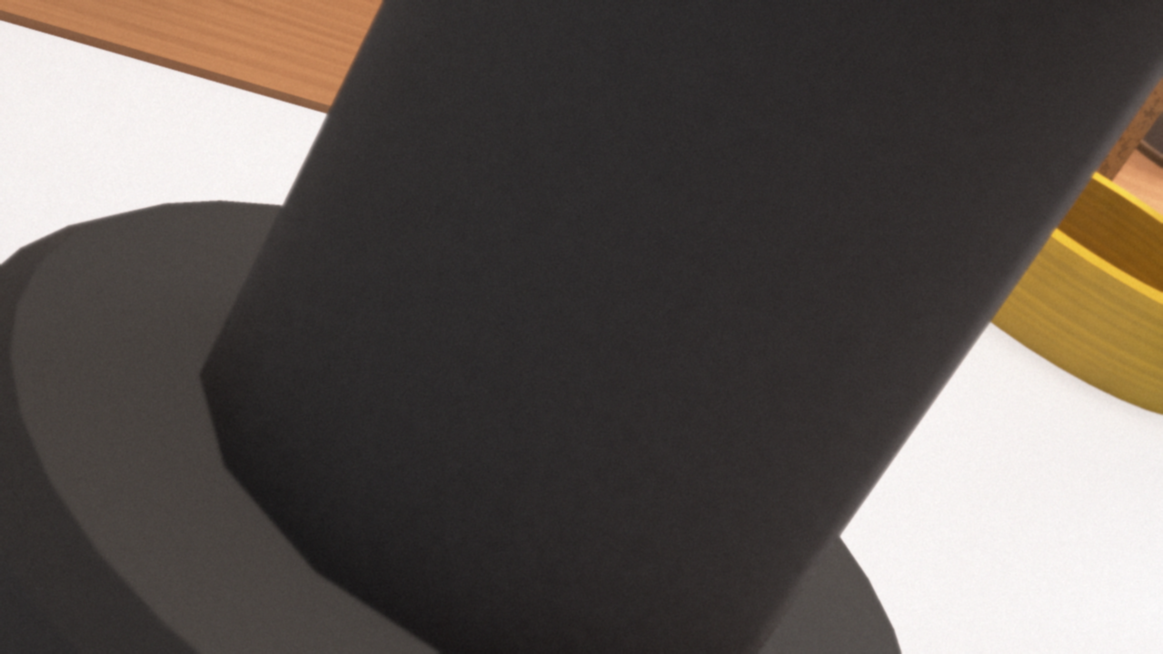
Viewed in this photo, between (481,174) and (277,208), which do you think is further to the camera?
(277,208)

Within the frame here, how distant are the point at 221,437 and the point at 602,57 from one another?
50mm

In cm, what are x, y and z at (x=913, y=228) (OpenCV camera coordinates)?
(2.4, -0.7, 12.7)

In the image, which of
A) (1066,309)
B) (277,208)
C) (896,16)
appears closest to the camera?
(896,16)

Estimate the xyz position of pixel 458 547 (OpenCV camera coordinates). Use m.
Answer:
(-0.009, 0.017, 0.139)

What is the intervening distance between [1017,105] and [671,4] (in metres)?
0.025

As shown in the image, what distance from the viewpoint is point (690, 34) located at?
0.122m

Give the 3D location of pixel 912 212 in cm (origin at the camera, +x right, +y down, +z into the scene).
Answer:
(2.3, -0.8, 12.7)

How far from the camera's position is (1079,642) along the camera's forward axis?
0.290 metres

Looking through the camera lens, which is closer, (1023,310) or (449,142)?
(449,142)

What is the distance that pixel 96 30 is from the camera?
0.296m

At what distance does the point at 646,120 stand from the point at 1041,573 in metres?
0.203

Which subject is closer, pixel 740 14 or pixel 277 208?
pixel 740 14

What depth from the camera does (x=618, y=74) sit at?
12.4cm

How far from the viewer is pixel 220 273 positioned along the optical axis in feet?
0.577

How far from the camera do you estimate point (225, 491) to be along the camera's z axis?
0.479 feet

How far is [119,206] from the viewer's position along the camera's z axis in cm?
25.3

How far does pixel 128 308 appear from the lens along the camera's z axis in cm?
16.2

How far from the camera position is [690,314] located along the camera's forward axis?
5.07 inches

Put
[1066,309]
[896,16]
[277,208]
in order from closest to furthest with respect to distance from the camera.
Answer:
[896,16], [277,208], [1066,309]

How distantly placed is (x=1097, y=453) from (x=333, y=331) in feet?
0.865

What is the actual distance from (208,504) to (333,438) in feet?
0.039
